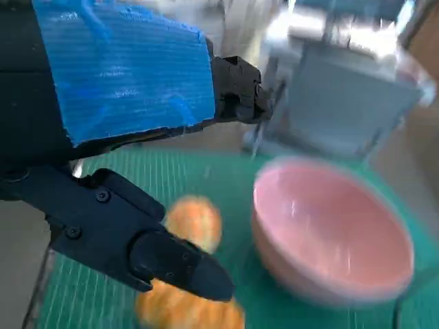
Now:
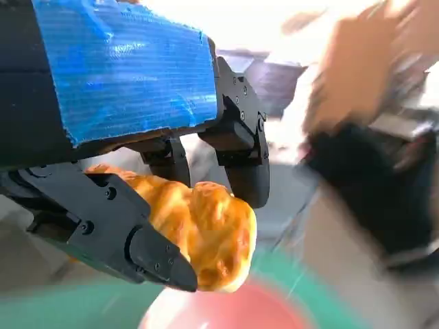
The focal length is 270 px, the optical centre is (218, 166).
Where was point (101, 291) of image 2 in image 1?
[199, 161]
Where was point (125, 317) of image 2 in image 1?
[221, 186]
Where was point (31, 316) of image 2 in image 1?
[147, 166]
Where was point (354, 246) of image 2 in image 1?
[421, 185]
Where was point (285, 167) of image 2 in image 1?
[383, 82]
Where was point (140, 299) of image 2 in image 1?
[233, 176]
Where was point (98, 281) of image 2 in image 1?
[196, 153]
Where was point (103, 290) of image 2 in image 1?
[201, 161]
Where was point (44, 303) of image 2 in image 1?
[156, 160]
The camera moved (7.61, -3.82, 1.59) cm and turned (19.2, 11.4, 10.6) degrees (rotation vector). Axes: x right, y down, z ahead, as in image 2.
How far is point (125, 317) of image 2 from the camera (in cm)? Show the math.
Same point in image 1: (221, 186)
Lens distortion: small
Corrected for the turn = (221, 186) rotated by (-19.2, -11.4, -10.6) degrees = (177, 288)
Parallax in x = 177 - 125 = 52 px
Pixels from centre = 177 - 218 = -41 px
Depth = (focal length × move right - pixels from centre × move ahead) / parallax = (270 × 7.61 - (-41) × 1.59) / 52 = (2054.7 - (-65.19)) / 52 = 2119.89 / 52 = 40.8 cm
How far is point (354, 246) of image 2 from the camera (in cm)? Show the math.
Same point in image 1: (421, 185)
Lens distortion: small
Corrected for the turn = (421, 185) rotated by (-19.2, -11.4, -10.6) degrees = (363, 241)
Parallax in x = 363 - 354 = 9 px, too small to triangulate
Depth by eye ≈ 190.8 cm
